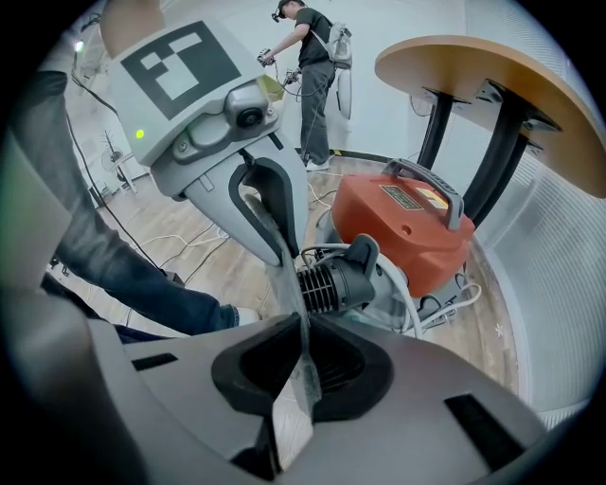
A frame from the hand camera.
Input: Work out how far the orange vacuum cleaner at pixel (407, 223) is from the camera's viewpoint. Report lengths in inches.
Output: That's 5.1 in.
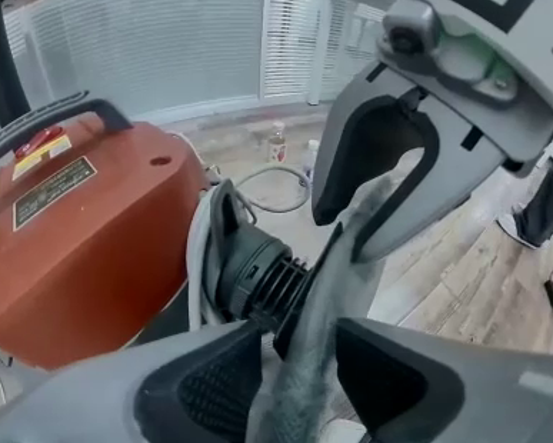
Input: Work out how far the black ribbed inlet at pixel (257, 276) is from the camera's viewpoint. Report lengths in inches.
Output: That's 4.8 in.
